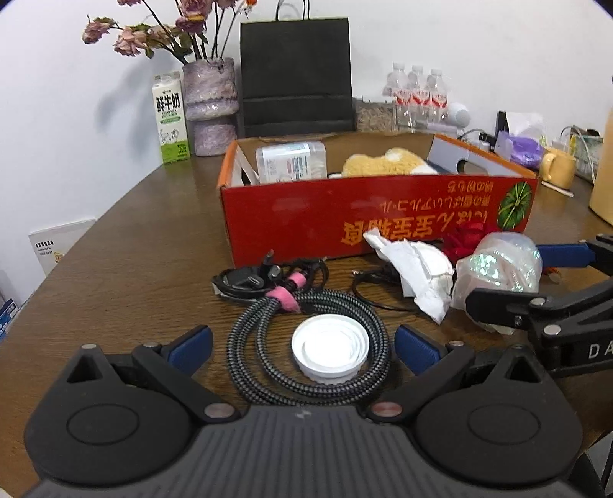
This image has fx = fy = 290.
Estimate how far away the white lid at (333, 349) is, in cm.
15.4
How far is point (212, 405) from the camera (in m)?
0.06
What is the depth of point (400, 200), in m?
0.21
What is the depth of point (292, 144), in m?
0.34
